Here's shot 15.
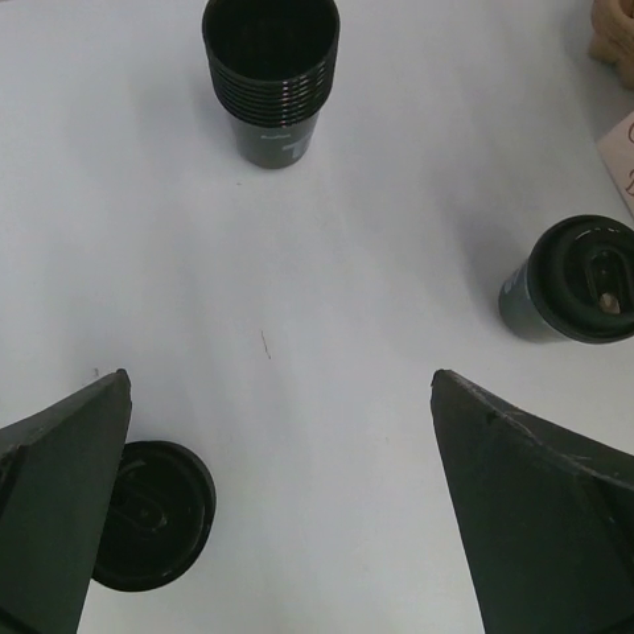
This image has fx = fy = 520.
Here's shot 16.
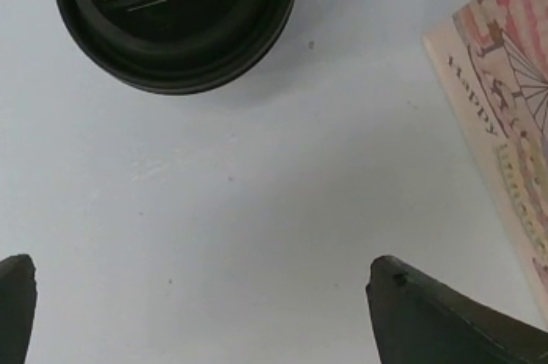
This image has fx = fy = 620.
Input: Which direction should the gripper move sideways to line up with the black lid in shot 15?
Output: Left
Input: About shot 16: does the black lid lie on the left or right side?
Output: Left
